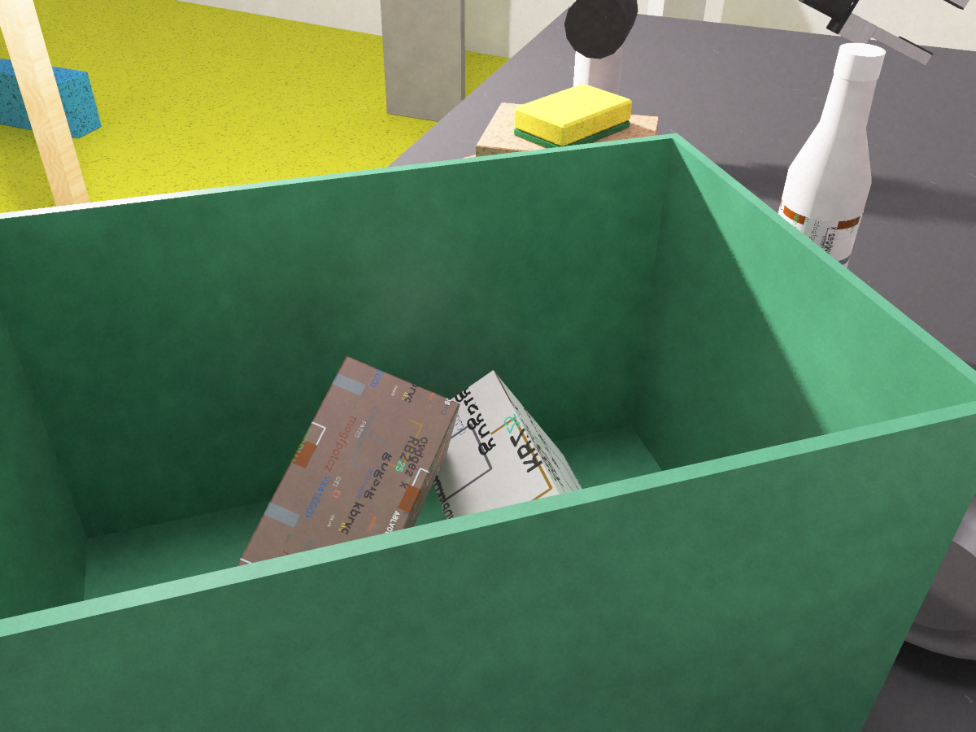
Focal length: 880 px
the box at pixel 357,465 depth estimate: 40.1 cm
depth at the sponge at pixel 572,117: 69.5 cm
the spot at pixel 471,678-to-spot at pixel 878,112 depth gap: 84.0 cm
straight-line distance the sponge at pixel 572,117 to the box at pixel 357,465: 40.1 cm
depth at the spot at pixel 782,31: 143.6 cm
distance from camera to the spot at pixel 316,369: 52.3 cm
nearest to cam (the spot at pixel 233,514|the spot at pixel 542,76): the spot at pixel 233,514
